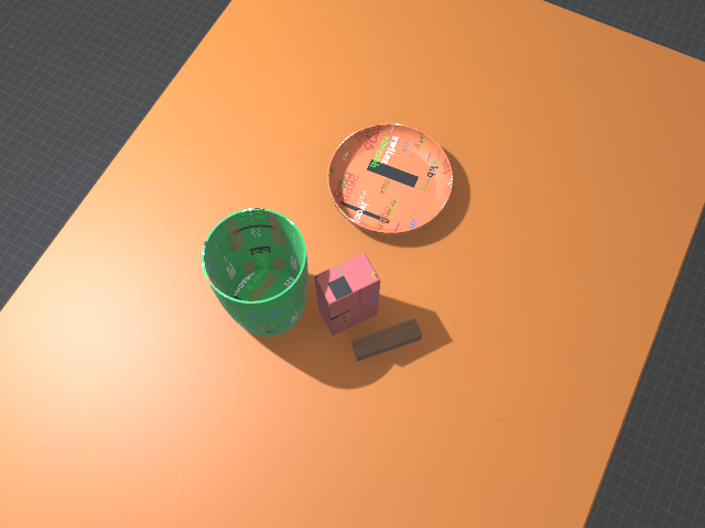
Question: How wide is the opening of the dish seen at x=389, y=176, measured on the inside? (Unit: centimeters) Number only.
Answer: 13

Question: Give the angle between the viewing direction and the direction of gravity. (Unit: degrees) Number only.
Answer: 23

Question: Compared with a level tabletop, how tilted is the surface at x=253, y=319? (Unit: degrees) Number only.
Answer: 87

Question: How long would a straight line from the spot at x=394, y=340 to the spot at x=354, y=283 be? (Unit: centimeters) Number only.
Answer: 9

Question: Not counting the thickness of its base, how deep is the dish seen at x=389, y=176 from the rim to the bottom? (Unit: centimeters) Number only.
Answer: 2

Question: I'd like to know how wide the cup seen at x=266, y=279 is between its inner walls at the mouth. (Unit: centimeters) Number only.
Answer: 9

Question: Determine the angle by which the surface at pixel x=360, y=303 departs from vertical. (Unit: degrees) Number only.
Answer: 0

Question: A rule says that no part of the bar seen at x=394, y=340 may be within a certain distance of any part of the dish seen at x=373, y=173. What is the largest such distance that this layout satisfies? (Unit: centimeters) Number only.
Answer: 9

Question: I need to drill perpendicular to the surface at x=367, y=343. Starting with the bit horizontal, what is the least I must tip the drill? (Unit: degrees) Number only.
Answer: 90

